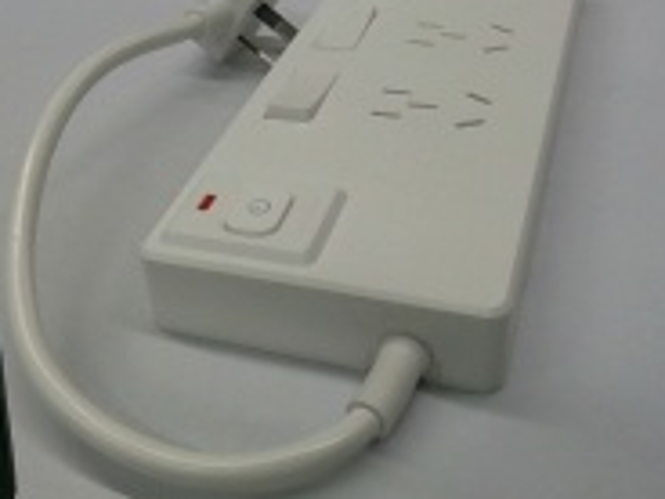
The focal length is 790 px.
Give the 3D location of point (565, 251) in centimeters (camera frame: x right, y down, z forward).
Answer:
(6.1, 0.1, 21.1)

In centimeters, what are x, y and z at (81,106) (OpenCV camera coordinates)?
(-9.2, -5.2, 28.6)

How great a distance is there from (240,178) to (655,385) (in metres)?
0.108

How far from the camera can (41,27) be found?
34.3 centimetres

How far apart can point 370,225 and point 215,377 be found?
5.1cm

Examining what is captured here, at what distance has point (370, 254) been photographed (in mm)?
176

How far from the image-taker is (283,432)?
6.65 inches

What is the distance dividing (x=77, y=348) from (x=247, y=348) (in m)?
0.043

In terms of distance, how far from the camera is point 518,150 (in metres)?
0.204

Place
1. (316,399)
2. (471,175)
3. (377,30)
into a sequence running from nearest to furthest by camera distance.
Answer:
(316,399) < (471,175) < (377,30)

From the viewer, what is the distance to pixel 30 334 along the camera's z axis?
6.59 inches

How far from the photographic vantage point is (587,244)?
21.2cm

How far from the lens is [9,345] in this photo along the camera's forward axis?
19.4 centimetres

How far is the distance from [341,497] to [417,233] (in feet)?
0.202

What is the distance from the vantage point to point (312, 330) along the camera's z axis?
0.581 ft

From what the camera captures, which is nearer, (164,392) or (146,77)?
(164,392)

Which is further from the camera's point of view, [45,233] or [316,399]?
[45,233]
